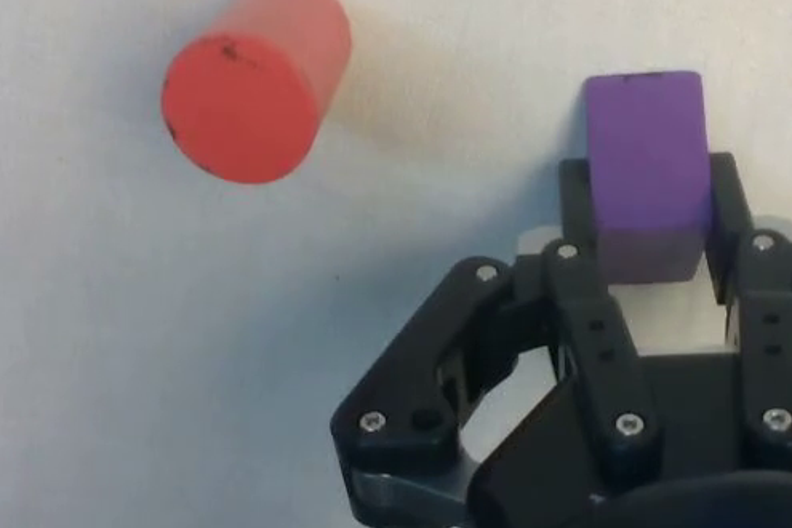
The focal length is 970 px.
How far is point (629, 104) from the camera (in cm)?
23.9
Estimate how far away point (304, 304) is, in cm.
27.2
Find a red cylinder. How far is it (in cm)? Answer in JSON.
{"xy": [252, 88], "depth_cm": 18.0}
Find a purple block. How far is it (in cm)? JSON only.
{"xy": [645, 117], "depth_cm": 23.8}
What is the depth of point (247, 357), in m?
0.280
